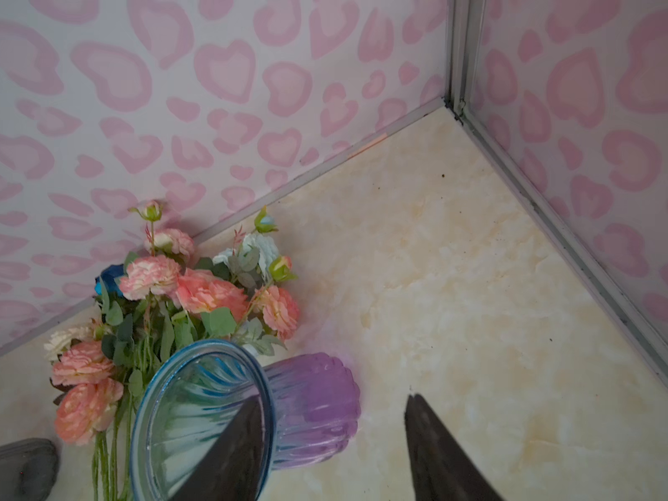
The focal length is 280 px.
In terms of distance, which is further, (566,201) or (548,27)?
(566,201)

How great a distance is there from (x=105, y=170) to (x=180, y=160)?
9.6 cm

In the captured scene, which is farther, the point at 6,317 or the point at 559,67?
the point at 6,317

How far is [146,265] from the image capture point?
1.292 feet

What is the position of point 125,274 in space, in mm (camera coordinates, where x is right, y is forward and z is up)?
(-310, 415, -34)

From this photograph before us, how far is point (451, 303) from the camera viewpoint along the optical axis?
1.140 feet

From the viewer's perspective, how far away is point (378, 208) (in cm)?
42.4

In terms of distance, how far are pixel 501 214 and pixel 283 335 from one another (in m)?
0.318

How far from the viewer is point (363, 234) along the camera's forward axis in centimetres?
41.8

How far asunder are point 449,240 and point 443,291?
6.6cm

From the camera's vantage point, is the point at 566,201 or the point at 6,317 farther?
the point at 6,317

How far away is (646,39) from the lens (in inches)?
8.64

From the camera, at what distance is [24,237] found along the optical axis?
0.430 metres

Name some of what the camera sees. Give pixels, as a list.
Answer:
- blue-to-purple glass vase (201,412)

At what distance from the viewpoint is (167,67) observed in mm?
321

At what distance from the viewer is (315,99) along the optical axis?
1.345 feet

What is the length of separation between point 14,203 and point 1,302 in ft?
0.892

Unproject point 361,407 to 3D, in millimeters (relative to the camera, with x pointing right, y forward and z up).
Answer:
(34, 339, -178)
